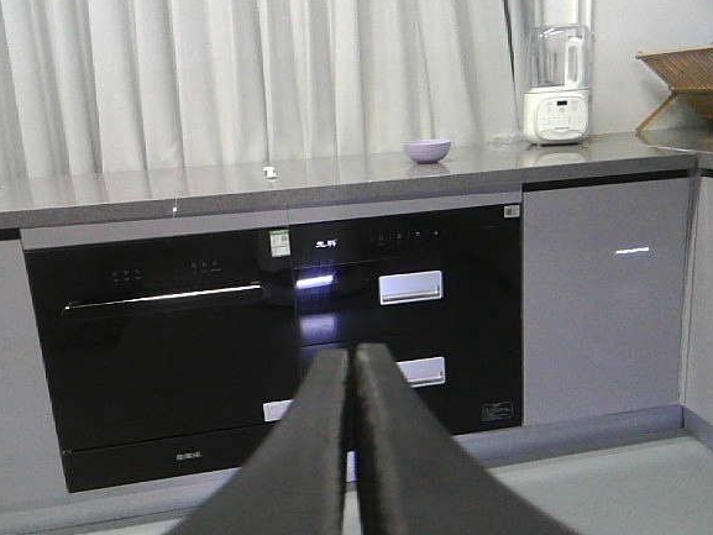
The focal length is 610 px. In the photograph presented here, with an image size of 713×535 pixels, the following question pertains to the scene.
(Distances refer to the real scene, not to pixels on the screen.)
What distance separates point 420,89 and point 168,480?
1422 mm

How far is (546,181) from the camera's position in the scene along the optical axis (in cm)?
151.0

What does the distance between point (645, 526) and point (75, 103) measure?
6.424 ft

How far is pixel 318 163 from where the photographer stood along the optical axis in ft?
6.04

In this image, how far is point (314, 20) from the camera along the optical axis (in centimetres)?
191.2

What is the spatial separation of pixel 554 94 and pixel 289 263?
1.00 meters

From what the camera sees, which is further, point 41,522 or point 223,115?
point 223,115

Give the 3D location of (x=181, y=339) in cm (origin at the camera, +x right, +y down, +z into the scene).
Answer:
(-41.8, 17.1, 146.4)

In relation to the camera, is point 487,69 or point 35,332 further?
point 487,69

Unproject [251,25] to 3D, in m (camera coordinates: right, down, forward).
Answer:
(-0.334, -0.773, 1.907)

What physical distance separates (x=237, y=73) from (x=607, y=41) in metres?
1.26

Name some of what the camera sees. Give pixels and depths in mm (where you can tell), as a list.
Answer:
- purple bowl [429, 148]: 1642 mm
- wooden rack [701, 87]: 1954 mm
- white curtains [239, 50]: 1890 mm
- white blender [557, 87]: 1877 mm
- grey counter [152, 193]
- small spoon [268, 171]: 1679 mm

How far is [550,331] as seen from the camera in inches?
64.61

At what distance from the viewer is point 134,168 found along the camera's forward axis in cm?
195.4

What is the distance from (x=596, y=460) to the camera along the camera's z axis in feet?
5.65

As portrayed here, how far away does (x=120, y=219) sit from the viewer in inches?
53.76

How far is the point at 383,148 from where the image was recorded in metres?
2.07

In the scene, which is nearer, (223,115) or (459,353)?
(459,353)
